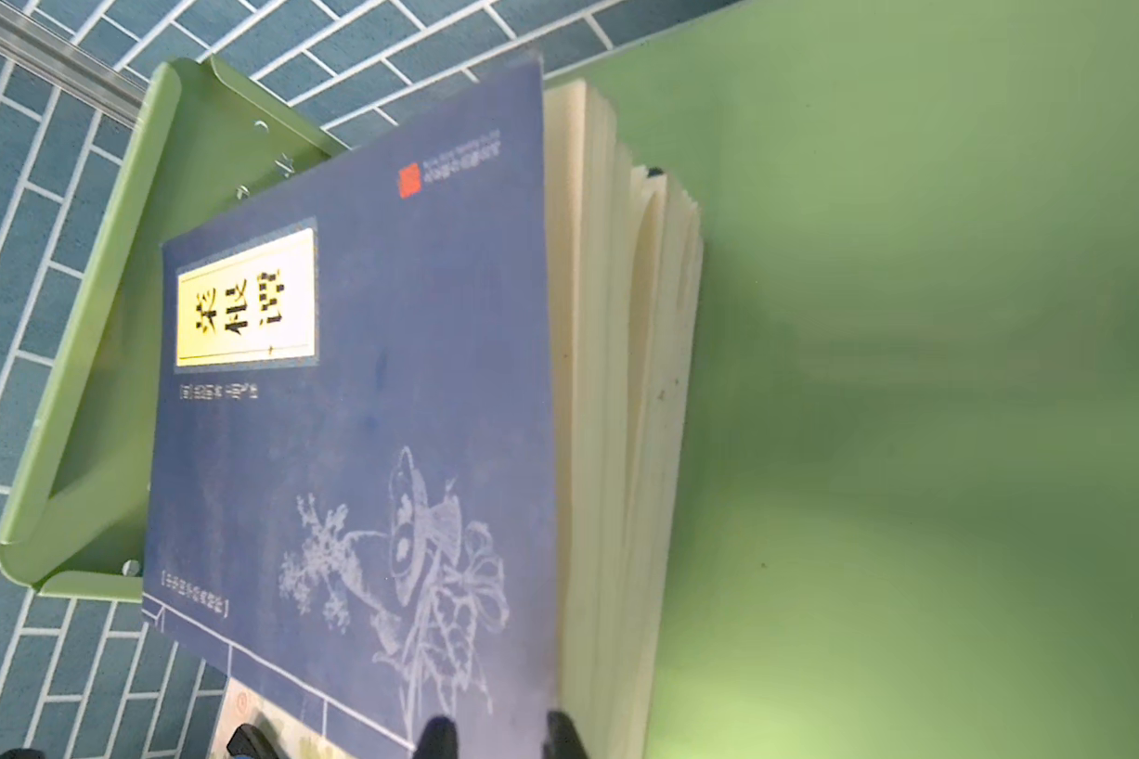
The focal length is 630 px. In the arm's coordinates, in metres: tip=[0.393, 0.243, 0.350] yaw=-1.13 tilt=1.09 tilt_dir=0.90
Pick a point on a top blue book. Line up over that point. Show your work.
Top blue book: pixel (352, 557)
Spot straight below the gripper: (626, 740)
Error right in the image ≈ -0.051 m
Error up in the image ≈ 0.036 m
Image right, in the arm's axes = (cos(yaw), sin(yaw)) = (cos(-1.13), sin(-1.13)) = (0.427, -0.904)
Image up, in the arm's axes = (-sin(yaw), cos(yaw)) = (0.904, 0.427)
Move = error right * image right + error up * image up = -0.051 * (0.427, -0.904) + 0.036 * (0.904, 0.427) = (0.011, 0.061) m
Goal = tip + move = (0.393, 0.243) + (0.011, 0.061) = (0.404, 0.304) m
Length of the move = sqrt(0.011^2 + 0.061^2) = 0.062 m
Lined up to begin with (within 0.02 m)? 0.062 >= 0.02, so no
